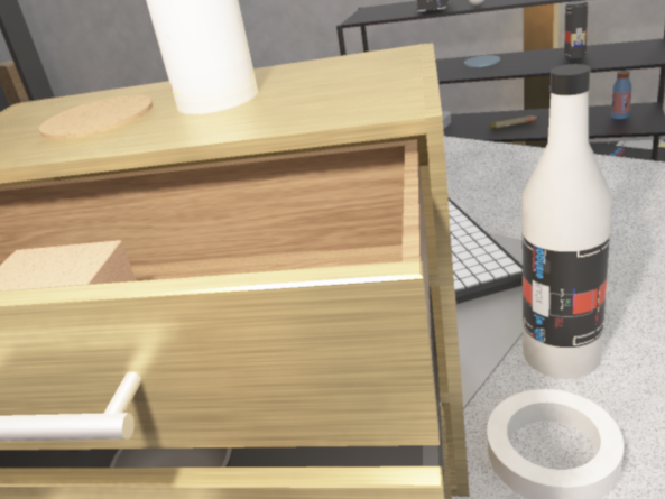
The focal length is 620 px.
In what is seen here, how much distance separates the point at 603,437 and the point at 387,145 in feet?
1.054

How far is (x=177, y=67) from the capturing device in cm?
43.6

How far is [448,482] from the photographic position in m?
0.504

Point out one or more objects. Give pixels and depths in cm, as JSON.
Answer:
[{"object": "bottle", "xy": [565, 239], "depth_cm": 55.2}]

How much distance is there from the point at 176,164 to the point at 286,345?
0.375 metres

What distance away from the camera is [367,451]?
43.0 cm

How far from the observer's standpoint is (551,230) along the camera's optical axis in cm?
55.4

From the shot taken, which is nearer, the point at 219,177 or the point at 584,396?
the point at 219,177

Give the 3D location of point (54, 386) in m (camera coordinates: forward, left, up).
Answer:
(0.300, 0.137, -0.067)

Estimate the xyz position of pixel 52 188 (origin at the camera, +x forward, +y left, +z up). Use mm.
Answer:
(458, 212, 46)

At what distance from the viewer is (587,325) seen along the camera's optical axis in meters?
0.599

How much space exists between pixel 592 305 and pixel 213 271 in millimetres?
358

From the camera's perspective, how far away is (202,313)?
0.872 ft

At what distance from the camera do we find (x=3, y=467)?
46.8 centimetres

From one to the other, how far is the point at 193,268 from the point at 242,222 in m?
0.054

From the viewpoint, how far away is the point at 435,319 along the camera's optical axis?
1.805ft
